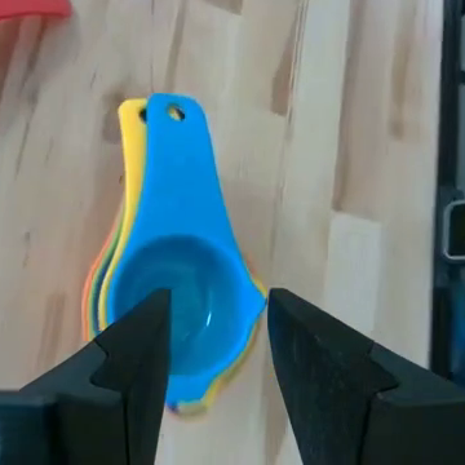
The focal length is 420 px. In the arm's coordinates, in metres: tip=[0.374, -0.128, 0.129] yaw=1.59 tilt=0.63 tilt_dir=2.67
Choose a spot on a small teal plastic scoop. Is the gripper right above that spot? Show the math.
Small teal plastic scoop: at (182, 257)
Going straight down, the gripper lands at: (128, 315)
Error right in the image ~ 0.015 m
Error up in the image ~ 0.026 m
Image right, in the arm's axes = (cos(yaw), sin(yaw)) = (cos(1.59), sin(1.59)) = (-0.019, 1.000)
Image up, in the arm's axes = (-sin(yaw), cos(yaw)) = (-1.000, -0.019)
Move = error right * image right + error up * image up = 0.015 * (-0.019, 1.000) + 0.026 * (-1.000, -0.019) = (-0.026, 0.015) m
Target = tip + move = (0.374, -0.128) + (-0.026, 0.015) = (0.348, -0.113) m
Distance to move = sqrt((-0.026)**2 + 0.015**2) = 0.030 m
Lined up (within 0.02 m)? 0.030 >= 0.02, so no
